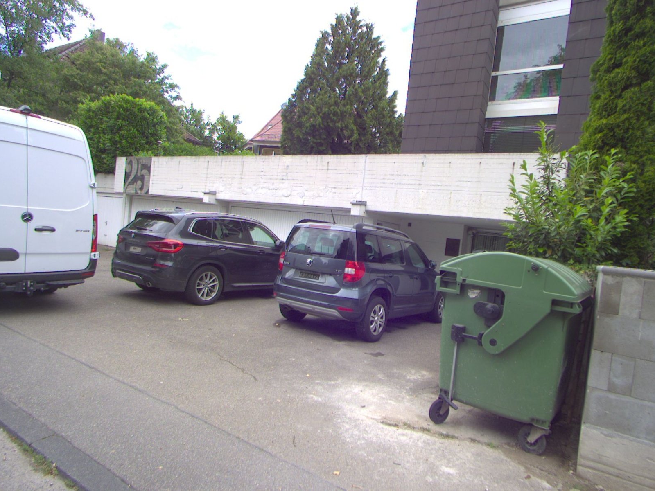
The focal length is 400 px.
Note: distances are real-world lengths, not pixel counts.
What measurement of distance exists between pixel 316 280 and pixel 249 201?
22.1 ft

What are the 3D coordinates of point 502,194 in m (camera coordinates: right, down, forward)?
(3.59, -0.99, 8.15)

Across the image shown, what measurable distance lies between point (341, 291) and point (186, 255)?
2.95 m

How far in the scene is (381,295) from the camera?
631 centimetres

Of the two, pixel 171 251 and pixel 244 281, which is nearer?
pixel 171 251

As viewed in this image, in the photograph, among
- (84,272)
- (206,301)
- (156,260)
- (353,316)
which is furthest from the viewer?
(206,301)

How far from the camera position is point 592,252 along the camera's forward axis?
3887 mm

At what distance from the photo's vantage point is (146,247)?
22.7 ft

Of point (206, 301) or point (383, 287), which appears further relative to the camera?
point (206, 301)

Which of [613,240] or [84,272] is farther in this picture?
[84,272]

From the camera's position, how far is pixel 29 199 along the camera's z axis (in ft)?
18.1

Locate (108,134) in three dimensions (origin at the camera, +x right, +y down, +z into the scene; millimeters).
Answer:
(-8569, -4164, 16378)

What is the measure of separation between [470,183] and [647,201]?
180 inches

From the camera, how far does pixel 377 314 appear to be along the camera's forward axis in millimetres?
5898

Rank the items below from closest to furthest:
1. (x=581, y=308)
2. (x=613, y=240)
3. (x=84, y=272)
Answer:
1. (x=581, y=308)
2. (x=613, y=240)
3. (x=84, y=272)

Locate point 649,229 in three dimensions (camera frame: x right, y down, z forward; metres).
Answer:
(3.39, -0.16, 4.11)

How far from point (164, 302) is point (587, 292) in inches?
259

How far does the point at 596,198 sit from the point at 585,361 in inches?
69.7

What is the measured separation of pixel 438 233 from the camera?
36.7 ft

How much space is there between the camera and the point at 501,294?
2985 millimetres

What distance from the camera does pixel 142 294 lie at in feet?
25.6

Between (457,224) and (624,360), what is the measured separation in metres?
8.25

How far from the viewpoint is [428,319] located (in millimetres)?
8237
